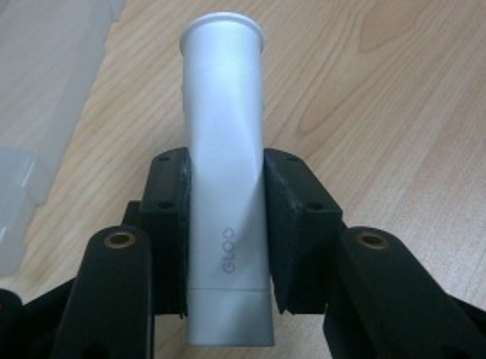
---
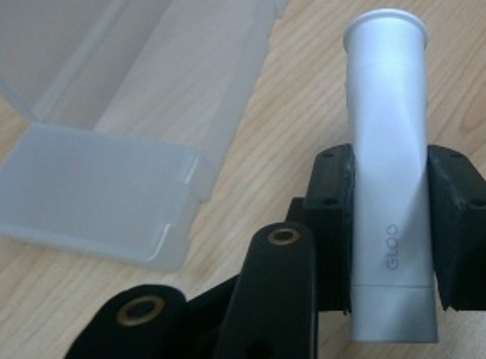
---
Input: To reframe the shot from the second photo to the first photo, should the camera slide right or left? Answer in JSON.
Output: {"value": "right"}
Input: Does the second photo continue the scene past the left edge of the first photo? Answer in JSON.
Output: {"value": "yes"}
